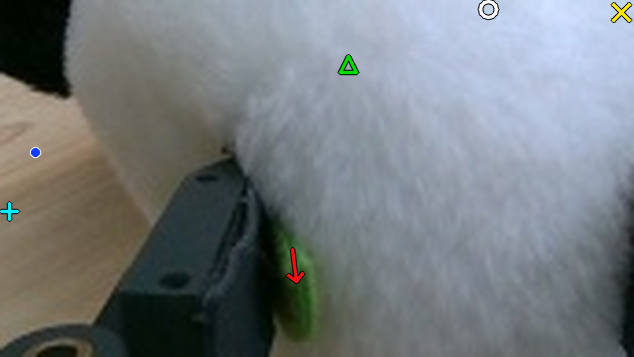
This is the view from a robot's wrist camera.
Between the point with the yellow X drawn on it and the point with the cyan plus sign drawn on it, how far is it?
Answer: 5.2 inches
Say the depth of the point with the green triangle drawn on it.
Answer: 4.0 inches
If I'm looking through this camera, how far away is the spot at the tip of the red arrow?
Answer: 3.6 inches
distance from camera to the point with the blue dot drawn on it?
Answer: 7.3 inches
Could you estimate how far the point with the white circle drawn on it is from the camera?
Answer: 3.9 inches
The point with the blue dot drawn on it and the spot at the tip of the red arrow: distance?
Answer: 4.5 inches
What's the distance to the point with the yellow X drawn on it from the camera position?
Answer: 4.0 inches
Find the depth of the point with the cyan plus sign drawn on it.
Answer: 6.9 inches
